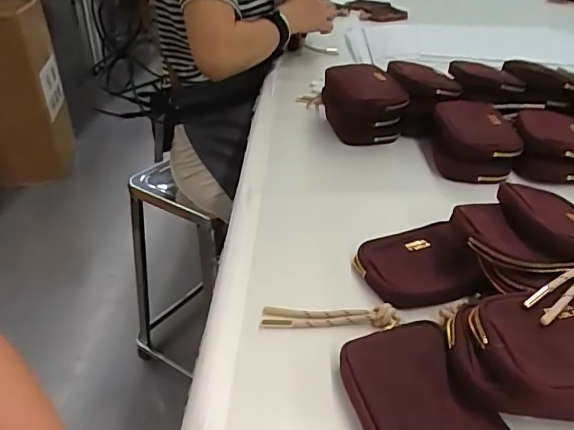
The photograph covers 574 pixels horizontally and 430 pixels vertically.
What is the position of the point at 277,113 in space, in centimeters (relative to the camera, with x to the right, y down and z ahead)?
(-1.5, -15.9, 77.9)

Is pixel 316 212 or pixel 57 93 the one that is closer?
pixel 316 212

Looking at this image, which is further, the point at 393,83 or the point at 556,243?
the point at 393,83

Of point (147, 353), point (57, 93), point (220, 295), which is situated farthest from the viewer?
point (57, 93)

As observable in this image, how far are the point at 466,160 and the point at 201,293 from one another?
0.935 m

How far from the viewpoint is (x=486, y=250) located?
1.267 ft

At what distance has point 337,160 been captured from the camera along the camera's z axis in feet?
2.117

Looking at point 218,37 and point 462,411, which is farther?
point 218,37

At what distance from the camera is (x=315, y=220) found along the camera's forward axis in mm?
562

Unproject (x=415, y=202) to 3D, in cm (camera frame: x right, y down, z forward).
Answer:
(14.6, -1.4, 56.3)

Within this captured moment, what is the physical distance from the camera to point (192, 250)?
5.221 feet

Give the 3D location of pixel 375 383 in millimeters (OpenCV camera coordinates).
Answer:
(57, 108, 317)

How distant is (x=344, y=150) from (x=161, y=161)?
0.535 metres

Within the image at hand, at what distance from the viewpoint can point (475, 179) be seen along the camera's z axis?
568mm

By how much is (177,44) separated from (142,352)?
0.909 meters

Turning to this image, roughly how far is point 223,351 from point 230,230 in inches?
6.12

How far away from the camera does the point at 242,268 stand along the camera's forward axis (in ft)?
1.516

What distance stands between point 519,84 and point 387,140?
191mm

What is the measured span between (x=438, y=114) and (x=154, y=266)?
4.032 ft

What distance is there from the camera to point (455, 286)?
40.8 centimetres

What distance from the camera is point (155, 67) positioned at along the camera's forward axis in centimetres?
101.5

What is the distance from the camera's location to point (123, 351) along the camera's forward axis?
146.6cm

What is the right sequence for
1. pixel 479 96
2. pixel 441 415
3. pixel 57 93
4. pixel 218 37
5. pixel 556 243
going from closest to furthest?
pixel 441 415
pixel 556 243
pixel 479 96
pixel 218 37
pixel 57 93
